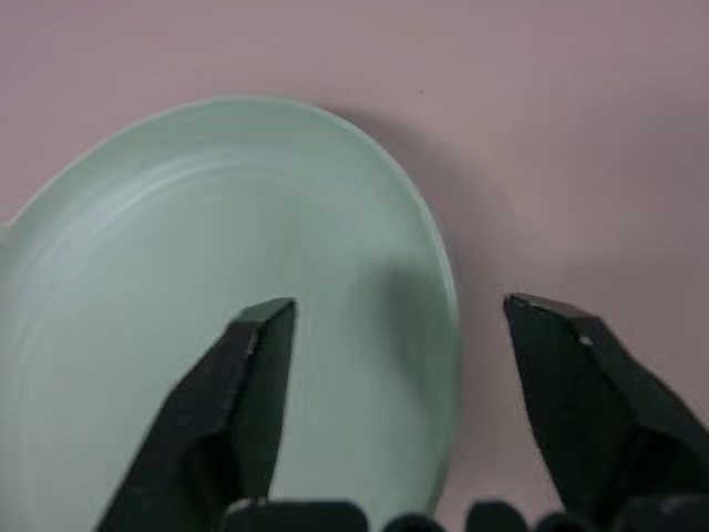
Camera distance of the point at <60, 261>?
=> 185 mm
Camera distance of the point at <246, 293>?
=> 151 mm
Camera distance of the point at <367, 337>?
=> 136 mm
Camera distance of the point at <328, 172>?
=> 156 mm
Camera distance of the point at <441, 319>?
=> 122 mm
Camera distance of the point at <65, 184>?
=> 174 mm
